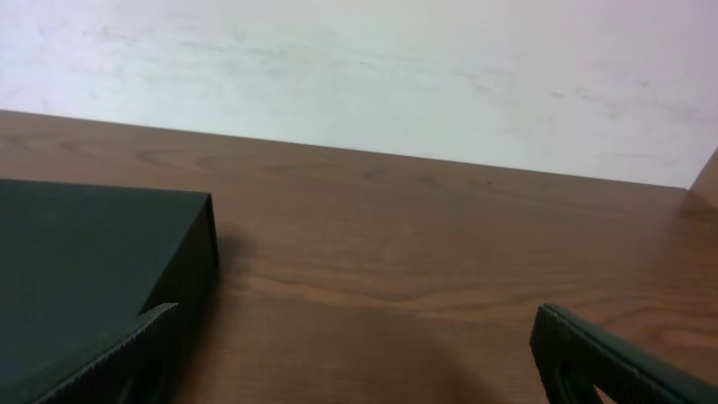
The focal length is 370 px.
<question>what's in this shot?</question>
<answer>A brown wood-grain surface with a dark, flat-topped boxy object on the left, a whitish area across the top, and black gripper fingers at the bottom edge.</answer>
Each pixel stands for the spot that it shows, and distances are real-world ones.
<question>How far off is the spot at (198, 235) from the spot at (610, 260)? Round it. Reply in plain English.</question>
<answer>distance from the spot at (610, 260) to the spot at (198, 235) is roughly 18 inches</answer>
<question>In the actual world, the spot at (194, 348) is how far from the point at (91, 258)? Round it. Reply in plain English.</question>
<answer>The distance from the spot at (194, 348) to the point at (91, 258) is 4 inches.</answer>
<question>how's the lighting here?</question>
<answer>Fairly dim over the wood and dark object, with a much brighter whitish area at the top.</answer>
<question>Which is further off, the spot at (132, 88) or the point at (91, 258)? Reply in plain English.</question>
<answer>Between the spot at (132, 88) and the point at (91, 258), the one lying at greater depth is the spot at (132, 88).</answer>
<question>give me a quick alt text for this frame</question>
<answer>Dark boxy object on a brown wood-grain surface, seen between black gripper fingers.</answer>
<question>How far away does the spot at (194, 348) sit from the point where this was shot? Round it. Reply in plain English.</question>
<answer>The z-distance from the camera to the spot at (194, 348) is 11 inches.</answer>
